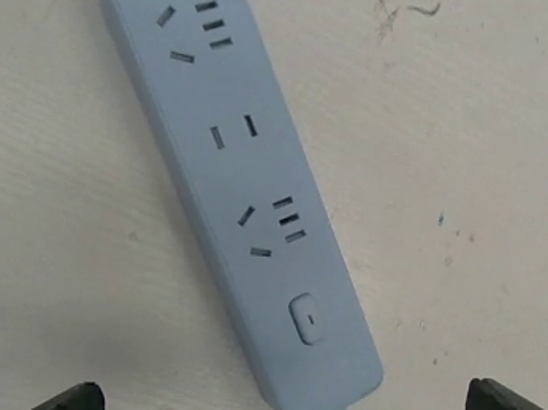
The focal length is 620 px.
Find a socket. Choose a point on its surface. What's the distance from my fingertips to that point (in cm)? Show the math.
Where the fingertips would meet: pixel (286, 389), depth: about 14.8 cm
Socket: pixel (178, 13), depth: about 20.1 cm
Forward = object depth - fingertip depth = 20.1 - 14.8 = 5.3 cm
Right of the fingertips: about -3.9 cm
Down from the fingertips: about -11.4 cm
Total distance = sqrt(forward^2 + right^2 + down^2) = sqrt(5.3^2 + (-3.9)^2 + (-11.4)^2) = 13.2 cm
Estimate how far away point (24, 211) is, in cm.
21.2
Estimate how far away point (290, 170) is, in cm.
21.9
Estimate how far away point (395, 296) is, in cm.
26.8
